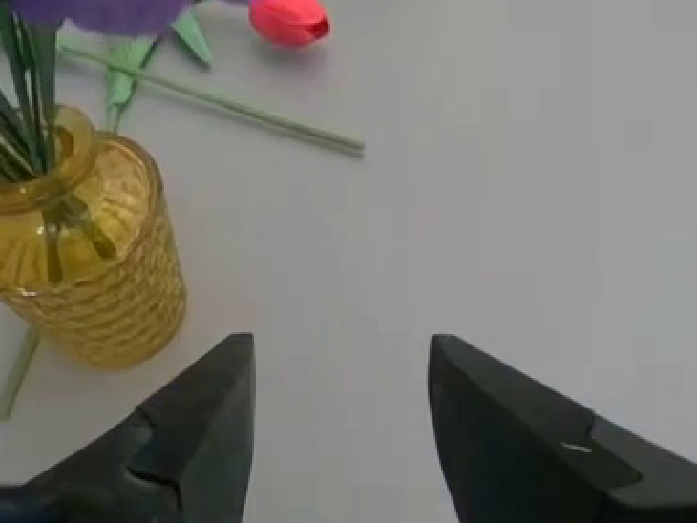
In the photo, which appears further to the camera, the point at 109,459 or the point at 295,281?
the point at 295,281

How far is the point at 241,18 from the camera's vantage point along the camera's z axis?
372mm

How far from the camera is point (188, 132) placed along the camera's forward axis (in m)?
0.32

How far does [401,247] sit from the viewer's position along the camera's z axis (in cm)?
28.2

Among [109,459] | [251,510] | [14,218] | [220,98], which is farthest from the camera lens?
[220,98]

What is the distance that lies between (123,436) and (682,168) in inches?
12.17

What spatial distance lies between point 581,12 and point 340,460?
0.974ft

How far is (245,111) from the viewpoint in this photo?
1.076 ft

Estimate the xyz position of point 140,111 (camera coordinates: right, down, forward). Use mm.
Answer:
(-116, -83, 331)

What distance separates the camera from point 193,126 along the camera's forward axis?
32.5cm

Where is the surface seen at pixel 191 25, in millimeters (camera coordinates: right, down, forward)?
(-93, -140, 354)

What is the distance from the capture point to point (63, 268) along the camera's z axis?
0.19 m

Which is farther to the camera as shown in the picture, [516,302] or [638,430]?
[516,302]

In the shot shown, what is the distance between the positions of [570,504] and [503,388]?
0.81 inches

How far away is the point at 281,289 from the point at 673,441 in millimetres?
159

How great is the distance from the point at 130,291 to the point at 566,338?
0.17m

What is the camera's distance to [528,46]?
356 millimetres

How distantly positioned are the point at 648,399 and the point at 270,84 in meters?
0.24

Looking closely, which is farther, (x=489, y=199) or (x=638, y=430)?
(x=489, y=199)

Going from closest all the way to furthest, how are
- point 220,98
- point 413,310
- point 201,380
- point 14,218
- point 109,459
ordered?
point 109,459
point 201,380
point 14,218
point 413,310
point 220,98

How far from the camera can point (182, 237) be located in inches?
11.21

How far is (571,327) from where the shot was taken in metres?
0.26

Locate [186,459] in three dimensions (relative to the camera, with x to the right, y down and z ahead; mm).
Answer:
(-17, 20, 62)
